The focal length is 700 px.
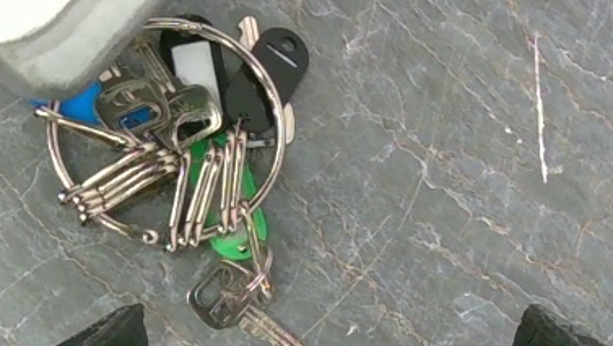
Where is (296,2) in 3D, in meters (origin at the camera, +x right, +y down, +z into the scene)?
(-0.003, -0.068, 0.291)

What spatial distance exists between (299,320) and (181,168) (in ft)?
0.233

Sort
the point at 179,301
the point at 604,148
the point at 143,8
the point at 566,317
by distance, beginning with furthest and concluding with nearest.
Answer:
the point at 604,148
the point at 566,317
the point at 179,301
the point at 143,8

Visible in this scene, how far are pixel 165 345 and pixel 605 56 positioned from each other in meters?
0.236

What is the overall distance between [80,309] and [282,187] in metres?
0.085

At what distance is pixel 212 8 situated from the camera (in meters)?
0.281

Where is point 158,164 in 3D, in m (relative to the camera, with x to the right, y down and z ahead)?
(-0.052, -0.002, 0.253)

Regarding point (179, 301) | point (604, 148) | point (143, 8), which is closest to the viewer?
point (143, 8)

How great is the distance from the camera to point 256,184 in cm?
27.0

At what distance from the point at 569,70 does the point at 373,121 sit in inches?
4.00

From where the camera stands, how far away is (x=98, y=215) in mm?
249

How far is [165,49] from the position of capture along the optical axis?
27.0 cm

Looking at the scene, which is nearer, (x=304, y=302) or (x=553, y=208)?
(x=304, y=302)

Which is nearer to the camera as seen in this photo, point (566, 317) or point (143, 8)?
point (143, 8)

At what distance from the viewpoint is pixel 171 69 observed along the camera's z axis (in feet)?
0.882

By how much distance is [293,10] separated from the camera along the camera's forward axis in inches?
11.42

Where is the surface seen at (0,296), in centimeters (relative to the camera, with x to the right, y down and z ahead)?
(-10.2, 4.2, 23.6)

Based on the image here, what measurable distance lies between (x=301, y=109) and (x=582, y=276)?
0.463ft

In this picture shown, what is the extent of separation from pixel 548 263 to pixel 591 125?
69 millimetres

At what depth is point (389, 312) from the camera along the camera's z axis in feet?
0.886

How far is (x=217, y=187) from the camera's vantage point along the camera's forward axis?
26.5 centimetres

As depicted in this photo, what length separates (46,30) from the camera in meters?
0.109

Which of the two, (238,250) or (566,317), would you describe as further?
(566,317)
